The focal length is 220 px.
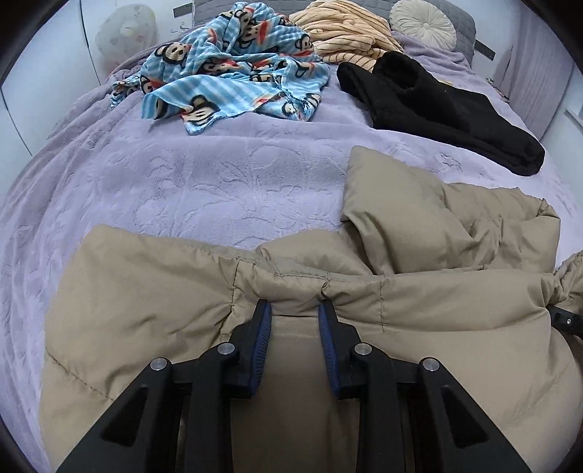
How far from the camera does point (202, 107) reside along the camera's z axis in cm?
23.6

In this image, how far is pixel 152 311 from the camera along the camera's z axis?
0.373 feet

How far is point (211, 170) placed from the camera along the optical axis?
7.09 inches

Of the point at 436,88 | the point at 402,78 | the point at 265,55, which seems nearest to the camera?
the point at 436,88

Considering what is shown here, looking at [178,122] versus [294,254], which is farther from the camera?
[178,122]

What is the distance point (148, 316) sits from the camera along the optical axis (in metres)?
0.112

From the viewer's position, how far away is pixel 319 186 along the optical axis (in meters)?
0.186

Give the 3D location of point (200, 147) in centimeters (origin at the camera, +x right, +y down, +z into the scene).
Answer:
(-8.8, -9.7, 18.7)

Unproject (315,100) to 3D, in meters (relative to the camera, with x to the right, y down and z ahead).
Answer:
(0.028, -0.188, 0.242)

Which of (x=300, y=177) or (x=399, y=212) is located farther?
(x=300, y=177)

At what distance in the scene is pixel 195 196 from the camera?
17.1 centimetres

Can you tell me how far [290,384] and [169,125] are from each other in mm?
297

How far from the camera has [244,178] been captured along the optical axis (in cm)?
18.1

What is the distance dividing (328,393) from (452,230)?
10.9 centimetres

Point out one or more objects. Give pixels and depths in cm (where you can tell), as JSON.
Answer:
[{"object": "blue monkey-print cloth", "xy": [233, 73], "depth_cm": 27.6}, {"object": "jacket", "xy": [153, 291]}, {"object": "striped peach garment", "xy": [349, 32]}, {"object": "black garment", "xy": [437, 106], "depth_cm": 22.7}, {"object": "lilac blanket", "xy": [182, 181], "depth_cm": 17.7}]

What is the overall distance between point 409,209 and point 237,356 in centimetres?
11.4

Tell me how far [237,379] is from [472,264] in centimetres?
14.1

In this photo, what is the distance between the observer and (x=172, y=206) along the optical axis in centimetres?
16.5
